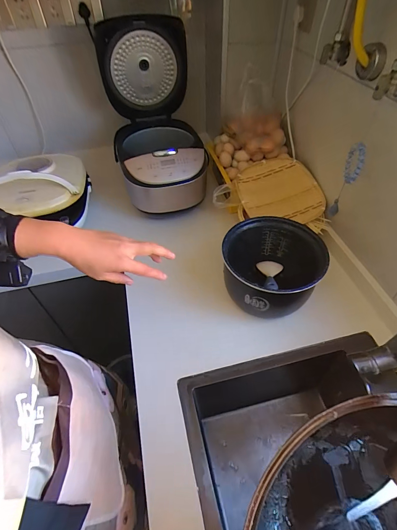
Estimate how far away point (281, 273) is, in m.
0.623
